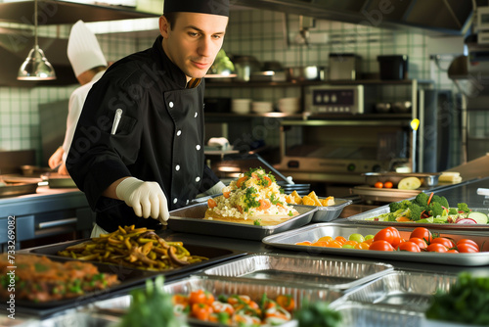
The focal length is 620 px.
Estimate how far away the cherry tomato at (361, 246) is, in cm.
195.3
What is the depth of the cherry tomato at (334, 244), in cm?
194.8
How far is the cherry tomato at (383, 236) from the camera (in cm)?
198.0
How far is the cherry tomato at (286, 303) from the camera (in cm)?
137.9
